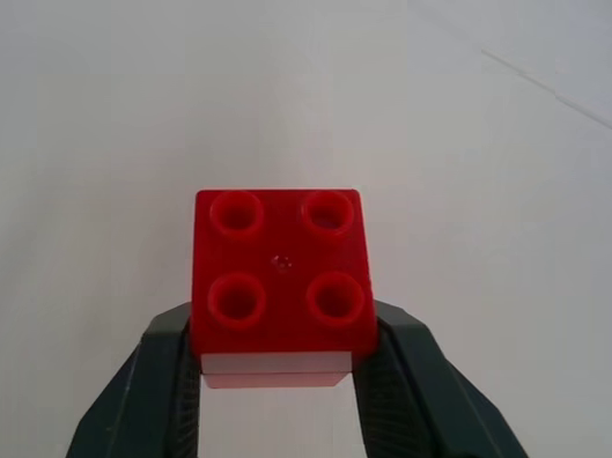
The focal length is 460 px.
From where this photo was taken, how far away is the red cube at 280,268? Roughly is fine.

3 inches

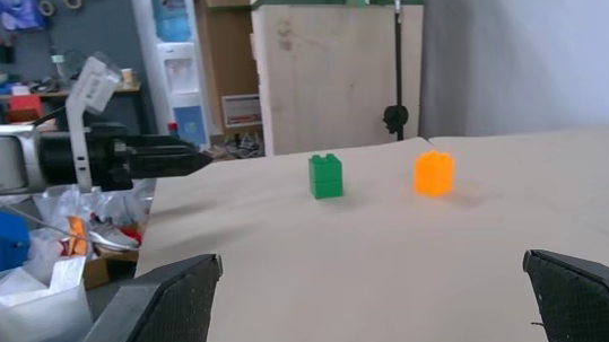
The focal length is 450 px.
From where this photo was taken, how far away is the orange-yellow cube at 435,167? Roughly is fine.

19 inches

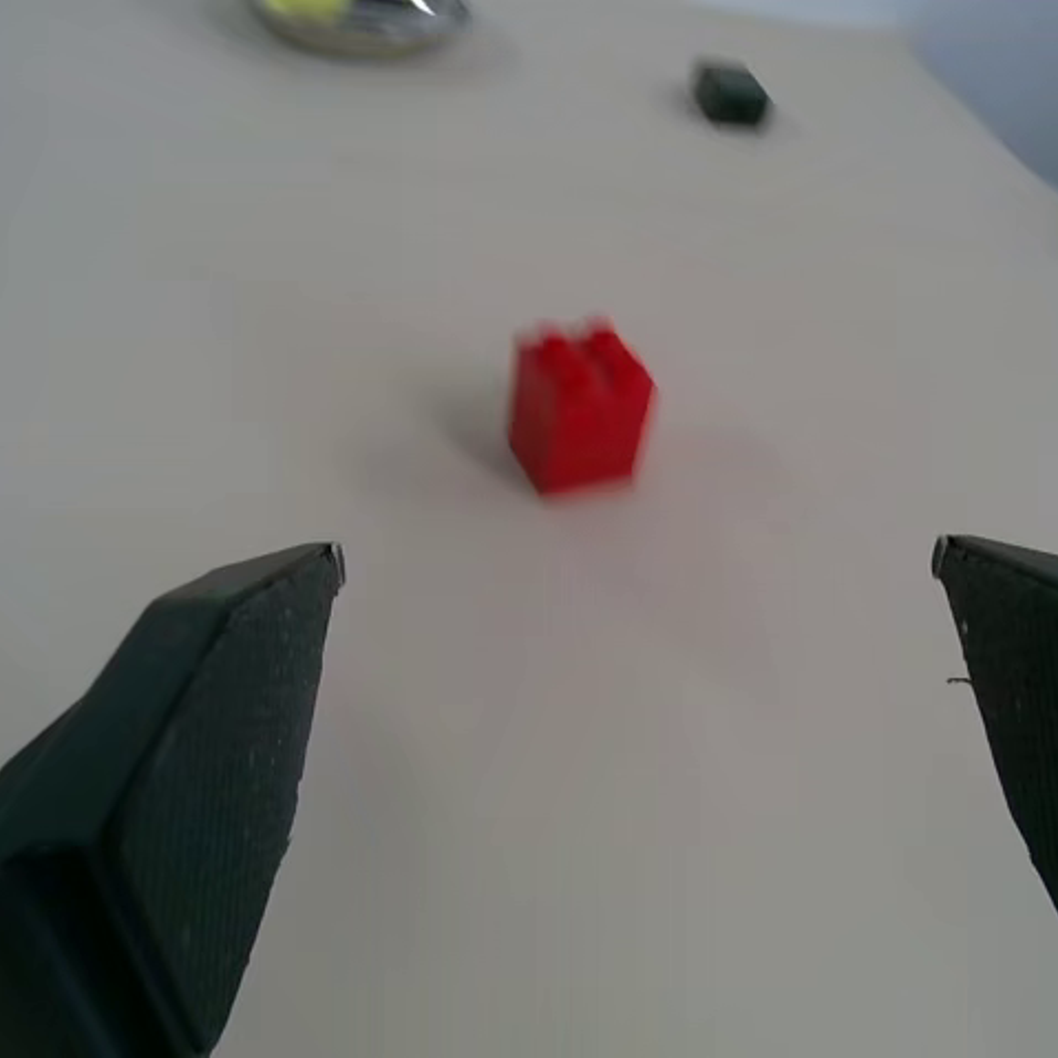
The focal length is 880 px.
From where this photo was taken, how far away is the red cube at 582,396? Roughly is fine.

9 inches

